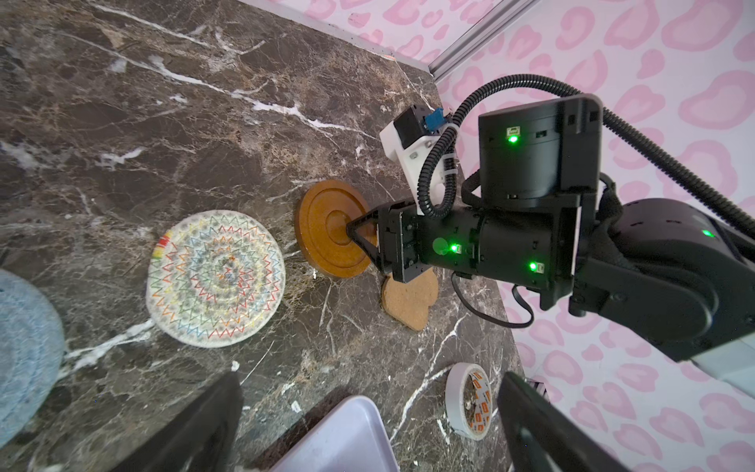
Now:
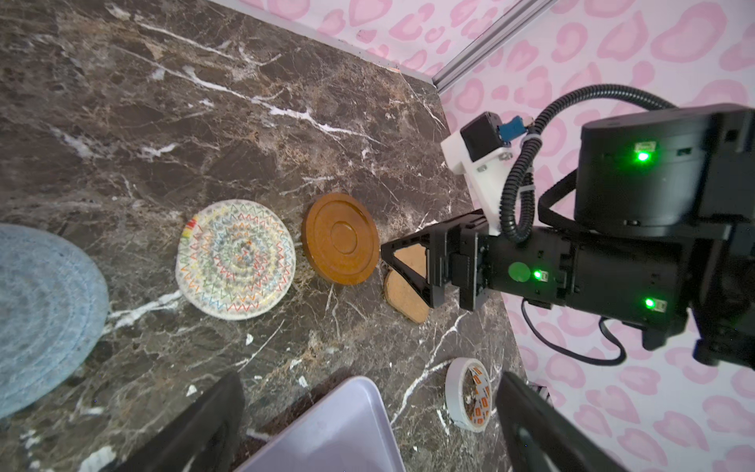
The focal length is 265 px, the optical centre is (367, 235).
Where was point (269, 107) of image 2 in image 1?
[252, 102]
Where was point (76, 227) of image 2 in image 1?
[20, 254]
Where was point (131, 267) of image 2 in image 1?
[92, 296]
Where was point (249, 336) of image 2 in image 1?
[235, 363]
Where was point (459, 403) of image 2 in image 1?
[460, 412]
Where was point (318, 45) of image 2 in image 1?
[306, 31]
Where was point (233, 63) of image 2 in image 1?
[209, 51]
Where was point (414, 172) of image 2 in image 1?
hidden
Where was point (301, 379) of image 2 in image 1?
[294, 404]
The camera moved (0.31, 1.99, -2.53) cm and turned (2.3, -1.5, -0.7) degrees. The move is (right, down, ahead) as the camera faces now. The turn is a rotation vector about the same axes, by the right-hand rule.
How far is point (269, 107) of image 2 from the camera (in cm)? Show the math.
Match in image 1: (252, 102)
Lens distortion: small, but non-square pixels can throw off triangulation
Depth ≈ 31.5 cm
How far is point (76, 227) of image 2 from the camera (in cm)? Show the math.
Match in image 1: (20, 254)
Lens distortion: small
With the camera's turn undone = (20, 254) rotated by (-2.3, 1.5, 0.7) degrees = (37, 260)
Parallax in x = 37 − 76 = -39 px
Pixels from centre = 37 − 367 = -330 px
Depth = (focal length × move right − pixels from centre × move ahead) ÷ parallax = (265 × 0.31 − (-330) × (-2.53)) ÷ (-39) = (82.15 − 834.9) ÷ (-39) = -752.75 ÷ (-39) = 19.3 cm
